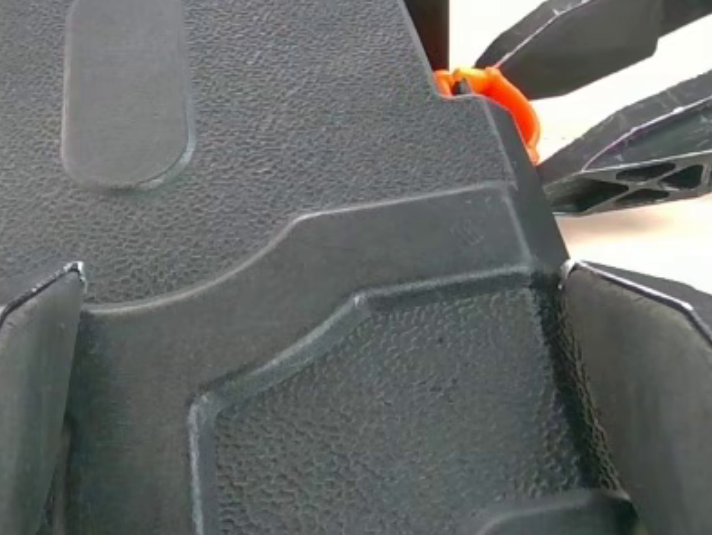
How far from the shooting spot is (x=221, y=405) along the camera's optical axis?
0.096 metres

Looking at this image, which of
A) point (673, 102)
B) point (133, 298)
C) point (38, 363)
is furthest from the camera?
point (673, 102)

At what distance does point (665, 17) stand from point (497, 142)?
0.090 meters

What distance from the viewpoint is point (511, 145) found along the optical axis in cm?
12.3

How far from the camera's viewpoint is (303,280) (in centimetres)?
10.6

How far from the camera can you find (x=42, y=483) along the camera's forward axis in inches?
3.29

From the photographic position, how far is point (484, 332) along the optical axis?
0.344 ft

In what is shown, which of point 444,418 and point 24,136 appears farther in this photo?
point 24,136

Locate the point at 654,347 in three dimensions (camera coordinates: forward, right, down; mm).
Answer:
(84, 33, 9)

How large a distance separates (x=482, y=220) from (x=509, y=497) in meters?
0.041

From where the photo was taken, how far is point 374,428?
97 mm

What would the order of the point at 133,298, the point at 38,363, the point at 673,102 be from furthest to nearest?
the point at 673,102 > the point at 133,298 > the point at 38,363

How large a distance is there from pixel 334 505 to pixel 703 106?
10.6cm

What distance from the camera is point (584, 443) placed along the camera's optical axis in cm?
9.8

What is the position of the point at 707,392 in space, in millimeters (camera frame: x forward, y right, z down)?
(75, 34, 12)

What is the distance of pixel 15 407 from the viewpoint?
0.072 metres

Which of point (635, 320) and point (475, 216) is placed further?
point (475, 216)

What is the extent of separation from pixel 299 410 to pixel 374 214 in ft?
0.108

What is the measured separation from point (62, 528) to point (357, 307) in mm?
49

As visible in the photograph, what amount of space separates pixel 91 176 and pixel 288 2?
55mm

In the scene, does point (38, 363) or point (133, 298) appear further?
point (133, 298)

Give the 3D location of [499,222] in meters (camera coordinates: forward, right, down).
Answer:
(0.113, 0.021, -0.007)

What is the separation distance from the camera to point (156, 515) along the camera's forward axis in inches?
3.45
